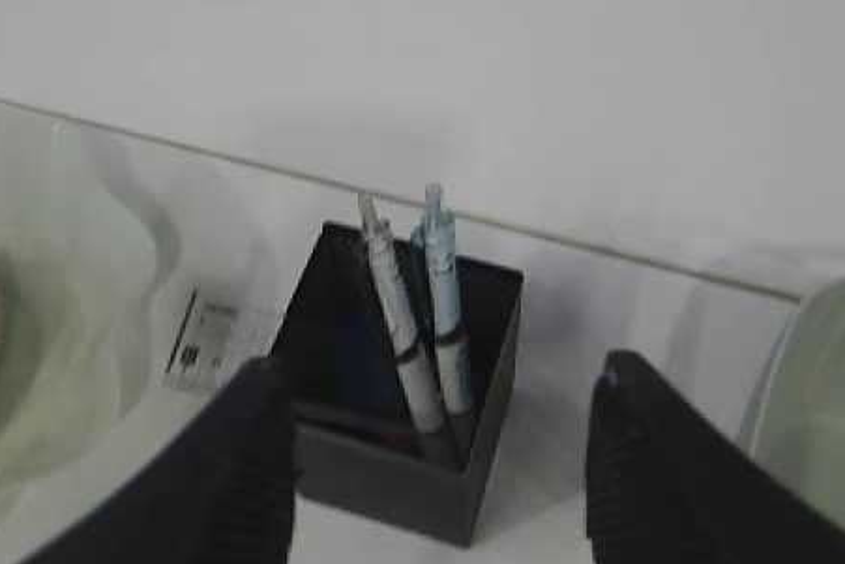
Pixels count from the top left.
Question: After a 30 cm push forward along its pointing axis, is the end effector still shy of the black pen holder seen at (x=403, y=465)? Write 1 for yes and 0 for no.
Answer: 0

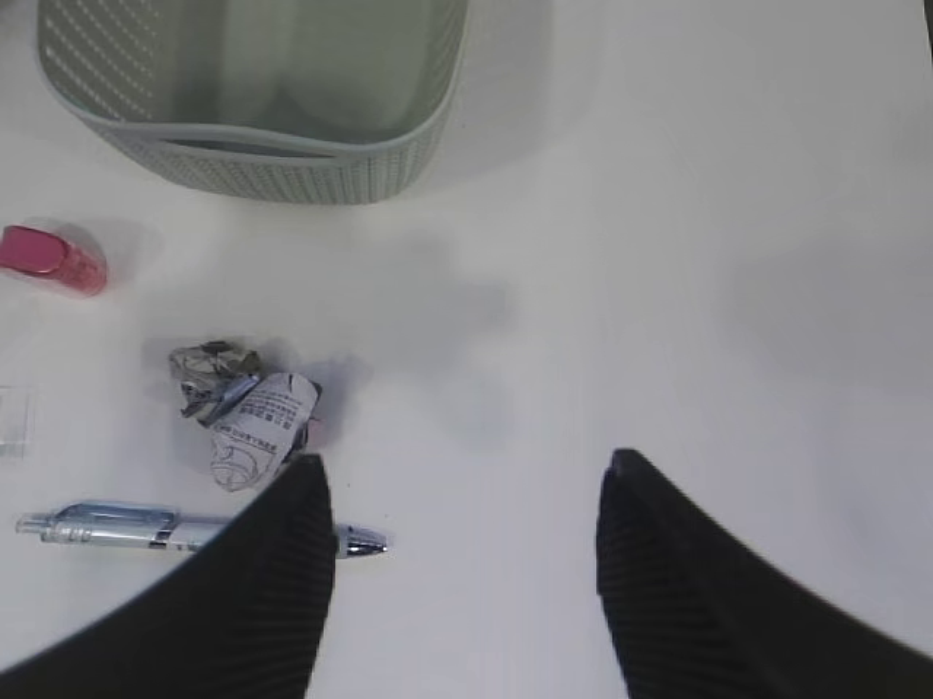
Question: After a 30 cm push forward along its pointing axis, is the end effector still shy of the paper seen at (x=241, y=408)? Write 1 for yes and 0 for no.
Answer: 0

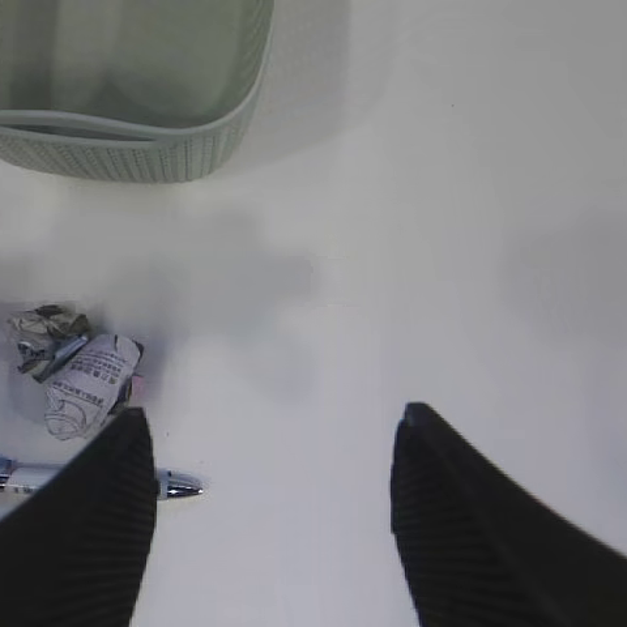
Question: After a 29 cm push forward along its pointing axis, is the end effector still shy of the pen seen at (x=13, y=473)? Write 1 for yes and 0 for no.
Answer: 0

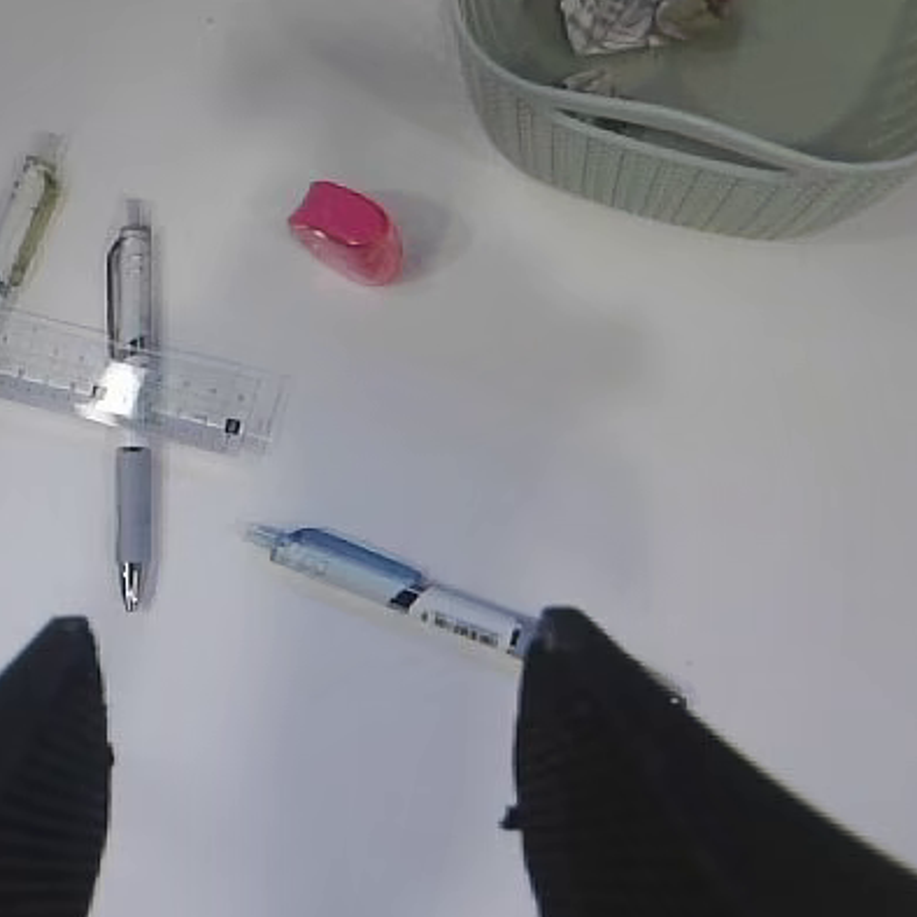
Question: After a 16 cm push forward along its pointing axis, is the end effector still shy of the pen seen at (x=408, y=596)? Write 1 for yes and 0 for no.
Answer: 1

